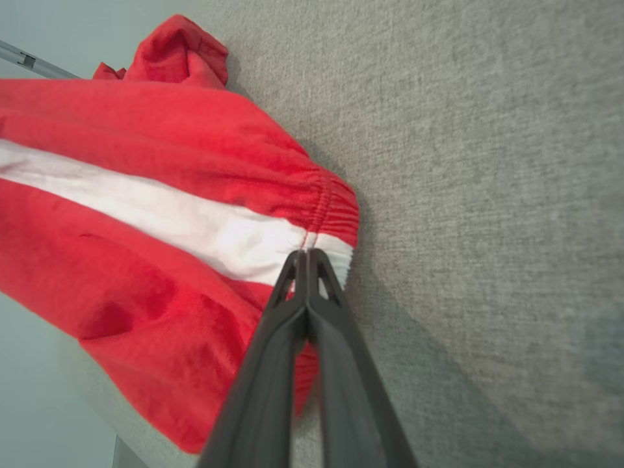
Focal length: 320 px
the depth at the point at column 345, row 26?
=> Close to 13.4 centimeters.
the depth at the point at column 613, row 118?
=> Close to 7.4 centimeters.
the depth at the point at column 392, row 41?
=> Close to 11.7 centimeters.
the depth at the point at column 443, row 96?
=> Close to 10.1 centimeters.
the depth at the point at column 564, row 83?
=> Close to 8.1 centimeters.
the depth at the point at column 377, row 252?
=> Close to 10.8 centimeters.
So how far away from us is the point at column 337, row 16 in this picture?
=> Somewhere near 13.8 centimeters.
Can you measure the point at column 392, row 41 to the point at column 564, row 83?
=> Somewhere around 5.9 centimeters.
